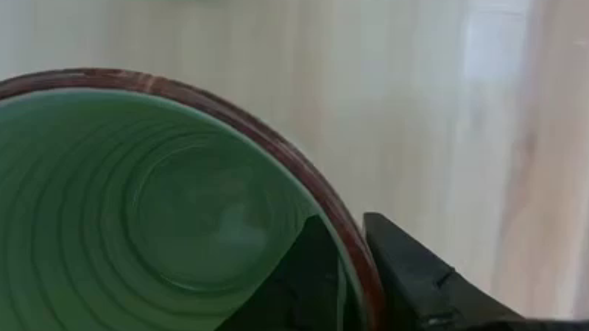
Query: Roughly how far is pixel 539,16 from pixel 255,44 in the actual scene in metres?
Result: About 0.136 metres.
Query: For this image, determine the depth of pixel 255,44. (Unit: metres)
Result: About 0.229 metres.
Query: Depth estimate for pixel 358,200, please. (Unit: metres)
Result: About 0.242 metres.
